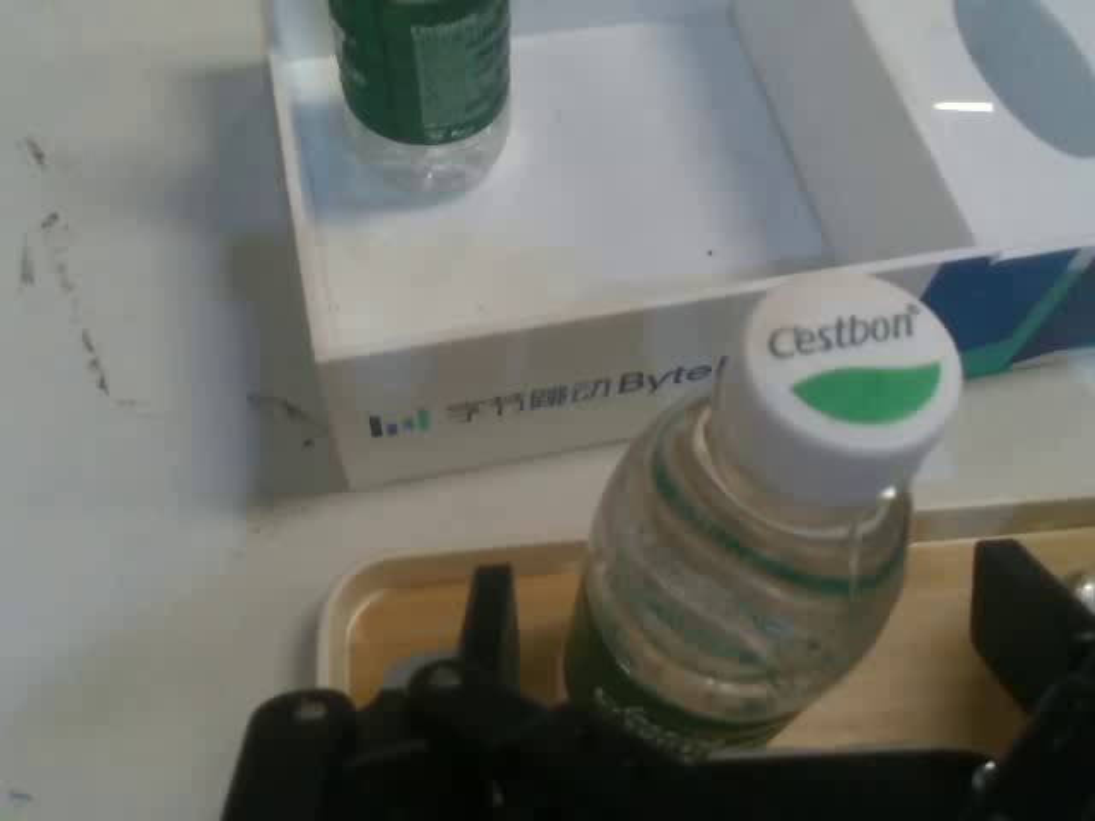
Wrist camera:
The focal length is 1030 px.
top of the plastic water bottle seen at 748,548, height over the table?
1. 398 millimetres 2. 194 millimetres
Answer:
2
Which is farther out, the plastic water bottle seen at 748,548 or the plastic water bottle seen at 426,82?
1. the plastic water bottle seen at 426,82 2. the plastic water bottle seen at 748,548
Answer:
1
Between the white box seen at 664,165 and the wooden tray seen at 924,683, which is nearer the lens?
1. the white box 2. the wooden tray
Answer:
2
